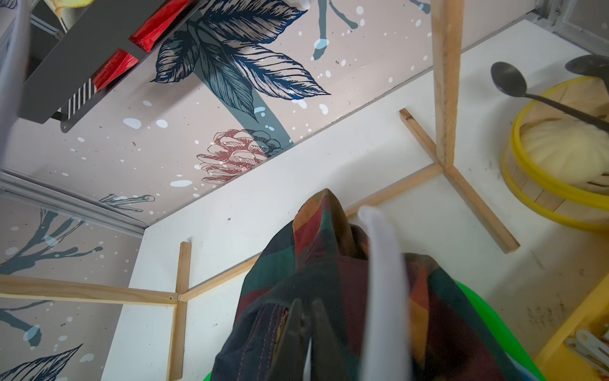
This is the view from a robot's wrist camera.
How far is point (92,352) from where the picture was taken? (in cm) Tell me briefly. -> I'd say 56.1 centimetres.
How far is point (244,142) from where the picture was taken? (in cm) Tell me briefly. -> I'd say 57.8 centimetres.
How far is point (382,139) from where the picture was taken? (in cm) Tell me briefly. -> I'd say 43.3 centimetres.
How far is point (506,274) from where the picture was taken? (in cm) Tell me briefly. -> I'd say 25.9 centimetres.
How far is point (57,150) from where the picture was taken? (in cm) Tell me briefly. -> I'd say 51.4 centimetres.
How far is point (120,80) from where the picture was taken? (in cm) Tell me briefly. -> I'd say 27.2 centimetres.
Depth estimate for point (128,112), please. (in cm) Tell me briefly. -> 47.8 centimetres, roughly.
